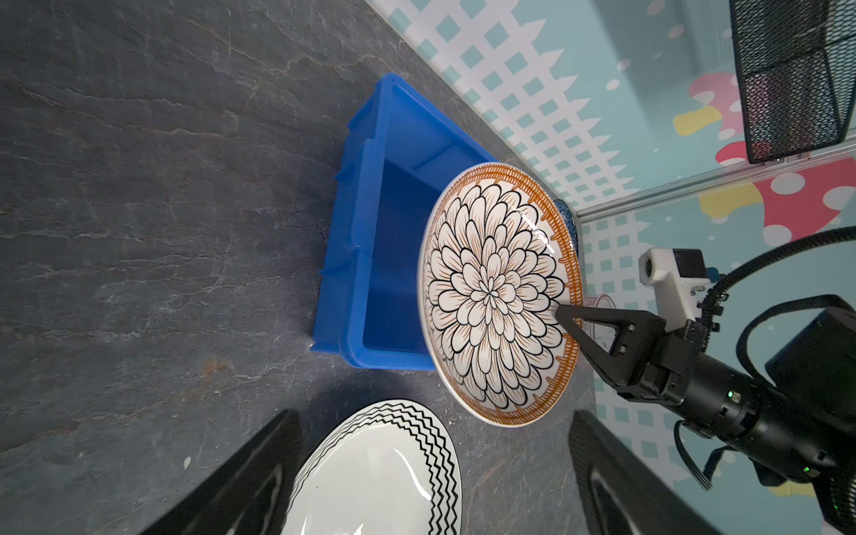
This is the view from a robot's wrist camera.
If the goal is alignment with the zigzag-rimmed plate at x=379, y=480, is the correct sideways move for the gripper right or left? Left
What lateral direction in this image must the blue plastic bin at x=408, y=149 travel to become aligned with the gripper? Right
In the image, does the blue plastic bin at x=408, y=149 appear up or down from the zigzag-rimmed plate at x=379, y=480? Up
